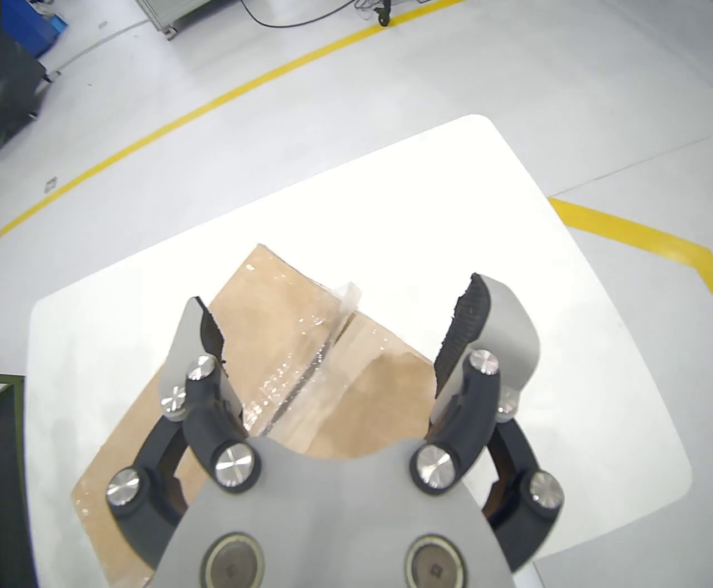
How far is pixel (99, 112) from me, looking through this camera in cm?
Answer:
197.5 cm.
Which lies at the greater depth: pixel (216, 313) or pixel (81, 190)?
Answer:
Pixel (81, 190).
Let me check the distance from pixel (156, 297) to pixel (424, 53). Use cm.
Answer:
172.4 cm.
What's the straight distance from pixel (527, 138) over to pixel (81, 190) in cm?
Answer:
260.5 cm.
I want to know how far pixel (527, 138) is from the camera. Use cm.
Answer:
106.9 cm.
how far away is pixel (424, 53) from the camera in this shot
Use cm.
Answer:
135.2 cm.
